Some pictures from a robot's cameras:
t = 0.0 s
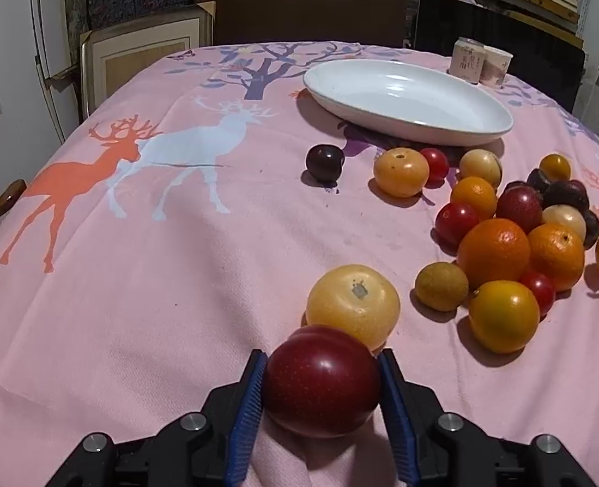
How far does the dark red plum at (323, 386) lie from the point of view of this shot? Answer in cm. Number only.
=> 9.4
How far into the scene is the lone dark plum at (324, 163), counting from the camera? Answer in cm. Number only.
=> 24.5
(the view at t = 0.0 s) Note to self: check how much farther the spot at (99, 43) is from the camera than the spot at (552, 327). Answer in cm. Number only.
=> 96.9
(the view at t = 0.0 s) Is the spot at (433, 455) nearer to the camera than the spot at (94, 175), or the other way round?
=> spot at (433, 455)
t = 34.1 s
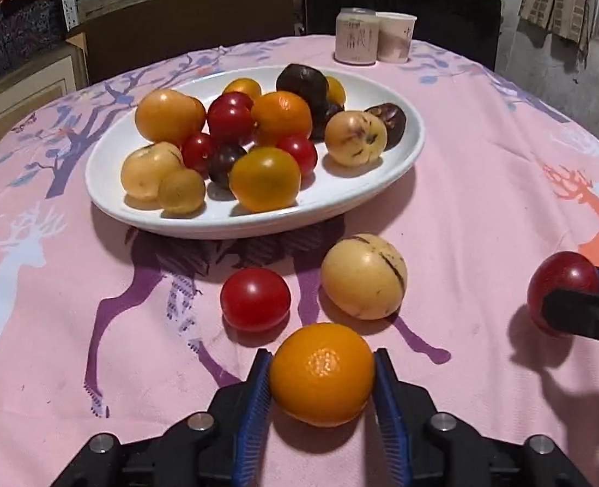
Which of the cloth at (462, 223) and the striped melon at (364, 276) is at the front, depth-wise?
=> striped melon
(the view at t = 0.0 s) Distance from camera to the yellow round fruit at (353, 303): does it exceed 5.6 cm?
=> Yes.
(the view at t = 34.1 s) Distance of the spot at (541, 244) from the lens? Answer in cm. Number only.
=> 17.6
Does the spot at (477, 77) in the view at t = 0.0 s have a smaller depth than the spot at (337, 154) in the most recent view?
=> No.
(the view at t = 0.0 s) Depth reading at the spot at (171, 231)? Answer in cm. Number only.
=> 20.9
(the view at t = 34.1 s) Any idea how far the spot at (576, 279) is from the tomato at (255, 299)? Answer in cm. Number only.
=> 13.9
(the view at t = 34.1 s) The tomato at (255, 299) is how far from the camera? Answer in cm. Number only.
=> 13.7
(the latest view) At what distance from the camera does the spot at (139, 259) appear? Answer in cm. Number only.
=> 17.9
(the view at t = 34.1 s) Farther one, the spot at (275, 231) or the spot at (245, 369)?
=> spot at (275, 231)
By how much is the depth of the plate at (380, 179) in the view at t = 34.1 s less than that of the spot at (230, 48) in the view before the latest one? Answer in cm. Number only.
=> 46.2
